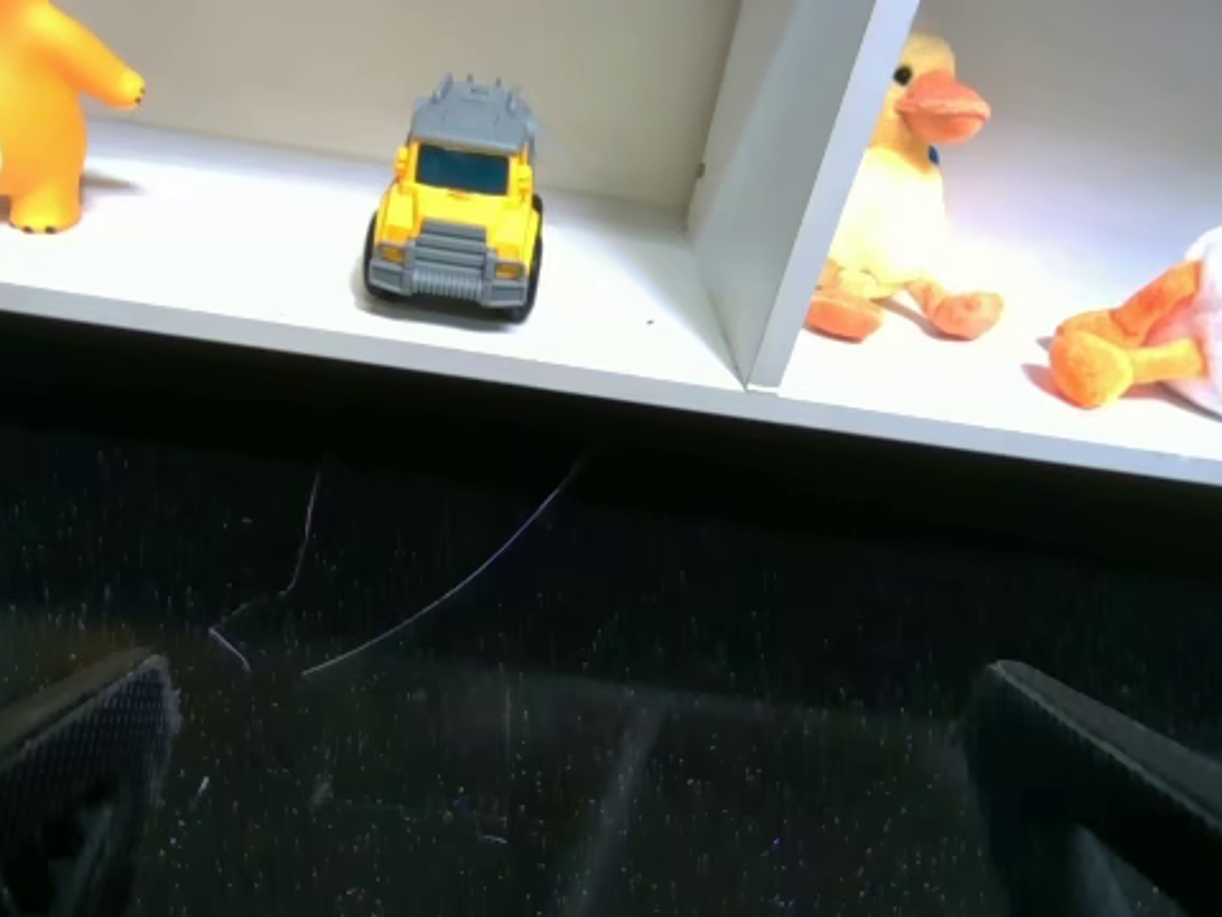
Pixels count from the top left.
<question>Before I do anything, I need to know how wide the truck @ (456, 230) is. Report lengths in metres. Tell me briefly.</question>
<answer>Just about 0.053 m.</answer>
